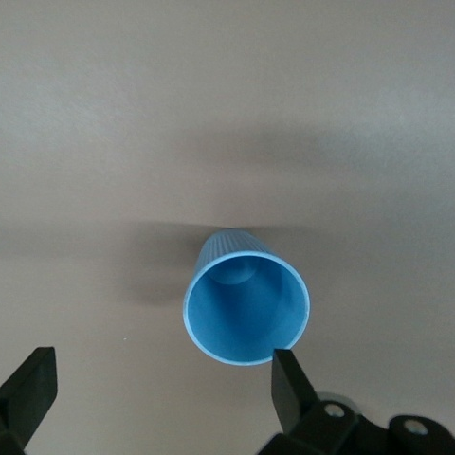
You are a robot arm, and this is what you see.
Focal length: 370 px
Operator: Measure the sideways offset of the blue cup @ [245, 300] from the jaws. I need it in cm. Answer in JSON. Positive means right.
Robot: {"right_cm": 6.0}
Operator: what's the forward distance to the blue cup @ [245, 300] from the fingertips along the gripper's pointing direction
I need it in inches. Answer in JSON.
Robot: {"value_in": 5.8}
